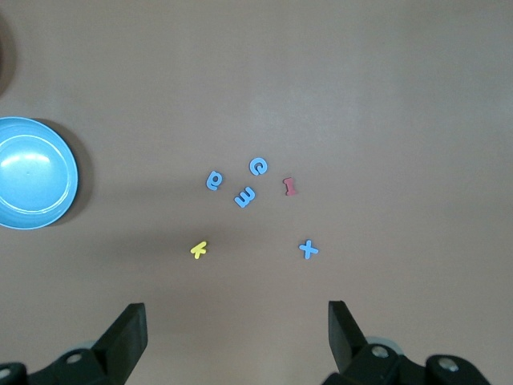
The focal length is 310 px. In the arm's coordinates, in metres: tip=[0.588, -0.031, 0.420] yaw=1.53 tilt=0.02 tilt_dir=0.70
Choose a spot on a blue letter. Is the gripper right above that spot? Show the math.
Blue letter: pixel (246, 198)
Spot straight below the gripper: (247, 197)
Offset right in the image ~ -0.001 m
Offset up in the image ~ -0.003 m
Image right, in the arm's axes = (cos(yaw), sin(yaw)) = (cos(1.53), sin(1.53)) = (0.041, 0.999)
Image up, in the arm's axes = (-sin(yaw), cos(yaw)) = (-0.999, 0.041)
Move = offset right * image right + offset up * image up = -0.001 * (0.041, 0.999) + (-0.003) * (-0.999, 0.041) = (0.003, -0.001) m
Goal = tip + move = (0.588, -0.031) + (0.003, -0.001) = (0.591, -0.032) m
Distance to move = sqrt(0.003**2 + (-0.001)**2) = 0.003 m
Lined up (within 0.02 m)? 0.003 < 0.02, so yes
